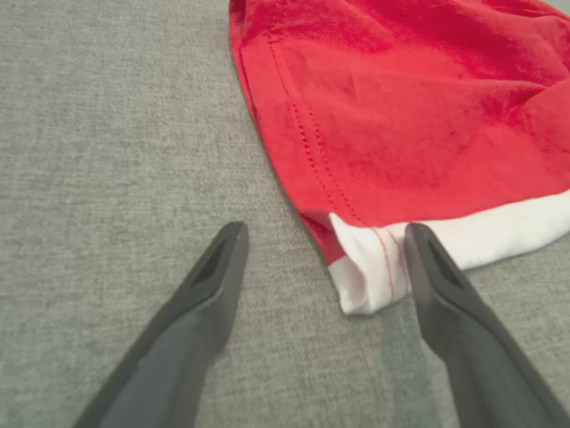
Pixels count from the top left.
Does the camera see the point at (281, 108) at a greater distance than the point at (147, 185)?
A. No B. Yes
B

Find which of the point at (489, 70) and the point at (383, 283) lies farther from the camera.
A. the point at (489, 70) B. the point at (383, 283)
A

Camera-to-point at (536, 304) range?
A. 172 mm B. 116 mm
B

